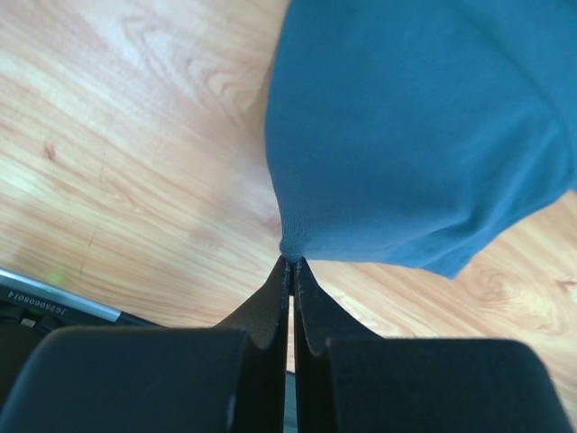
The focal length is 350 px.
Taking depth into account, what's the distance between pixel (555, 318) and pixel (250, 95) (inches)? Roughly is fine. Leave out the unit. Answer: 13
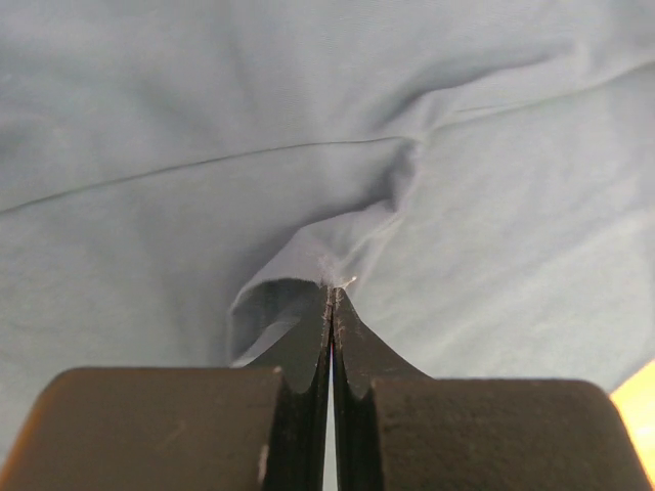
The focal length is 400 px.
Taking depth into account, what's the distance between pixel (313, 284) and pixel (94, 205) (inches)? Roughly is fine. Leave out the unit. Answer: 4
